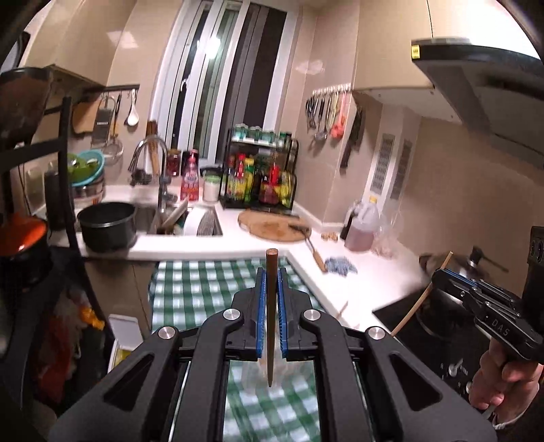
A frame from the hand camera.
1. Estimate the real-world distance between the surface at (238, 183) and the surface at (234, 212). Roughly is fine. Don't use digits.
Fifteen centimetres
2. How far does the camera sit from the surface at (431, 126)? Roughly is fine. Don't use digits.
Seventy-one centimetres
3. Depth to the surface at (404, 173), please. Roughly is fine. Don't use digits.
Eighty-five centimetres
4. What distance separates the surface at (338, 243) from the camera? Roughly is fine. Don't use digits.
Ninety-three centimetres
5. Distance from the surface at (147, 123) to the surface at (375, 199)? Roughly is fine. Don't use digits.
One hundred twenty-two centimetres
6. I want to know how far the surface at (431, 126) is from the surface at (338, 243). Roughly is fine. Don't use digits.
Seventy-six centimetres
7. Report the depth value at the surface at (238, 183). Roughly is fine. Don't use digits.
One hundred six centimetres
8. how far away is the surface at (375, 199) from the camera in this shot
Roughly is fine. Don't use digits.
Eighty-two centimetres
